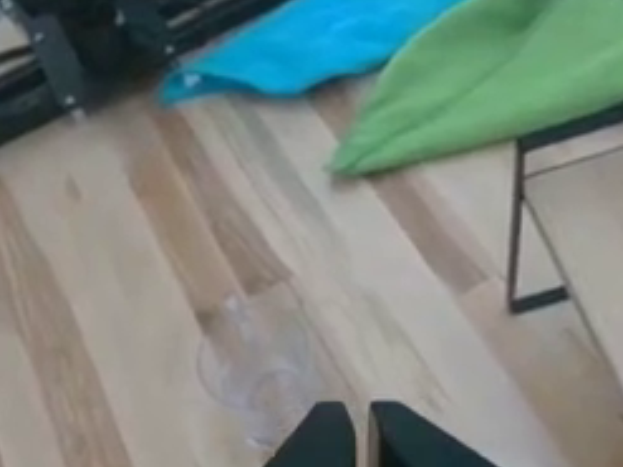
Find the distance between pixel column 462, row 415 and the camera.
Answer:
55.6 cm
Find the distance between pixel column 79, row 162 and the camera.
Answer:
76.2 cm
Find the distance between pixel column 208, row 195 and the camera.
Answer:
70.8 cm
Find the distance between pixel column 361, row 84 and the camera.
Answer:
74.8 cm
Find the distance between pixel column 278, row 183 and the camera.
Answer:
70.3 cm
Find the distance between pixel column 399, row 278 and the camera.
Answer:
62.7 cm
